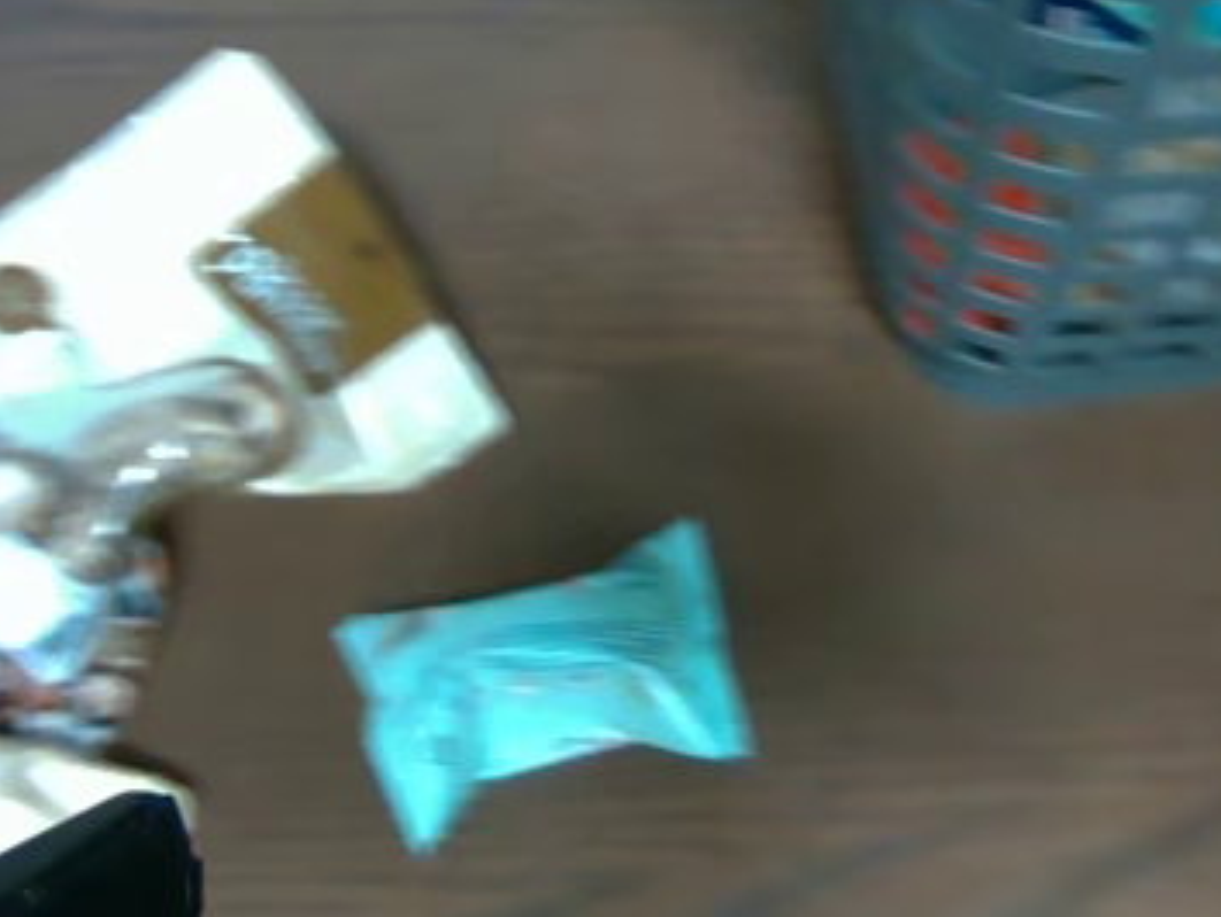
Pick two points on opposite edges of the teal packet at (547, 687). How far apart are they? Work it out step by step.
Physical size ≈ 11.7 cm
Edges: (368, 740), (725, 635)
Apparent size = √((725 − 368)² + (740 − 635)²) = 372 px
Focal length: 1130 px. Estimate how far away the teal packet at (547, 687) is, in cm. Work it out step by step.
Distance = focal length × physical size / apparent size = 1130 × 11.7 / 372 = 35.5 cm
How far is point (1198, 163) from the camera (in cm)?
28.7
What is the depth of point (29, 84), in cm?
51.0
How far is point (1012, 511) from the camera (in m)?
0.408
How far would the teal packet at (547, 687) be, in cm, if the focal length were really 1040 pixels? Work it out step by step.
Distance = focal length × physical size / apparent size = 1040 × 11.7 / 372 = 32.7 cm
